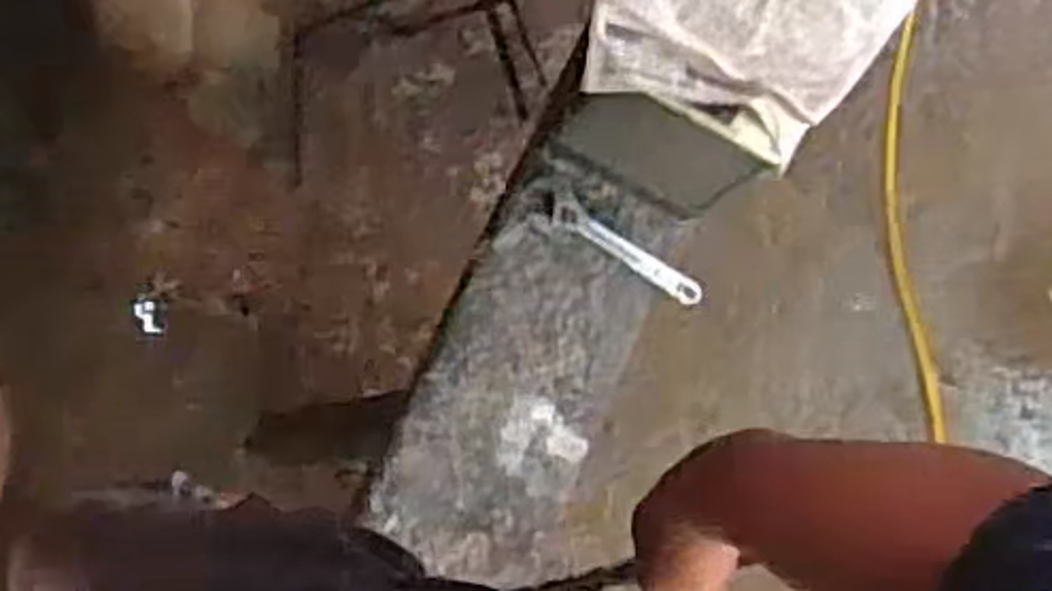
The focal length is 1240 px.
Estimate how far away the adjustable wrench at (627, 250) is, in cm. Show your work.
Opposite edges: (545, 204), (702, 297)
Real span across the line of sight ≈ 17.8 cm
Span in pixels = √((702 - 545)² + (297 - 204)²) = 182 px
Depth = focal length × real span / span in pixels = 1240 × 17.8 / 182 = 121.3 cm
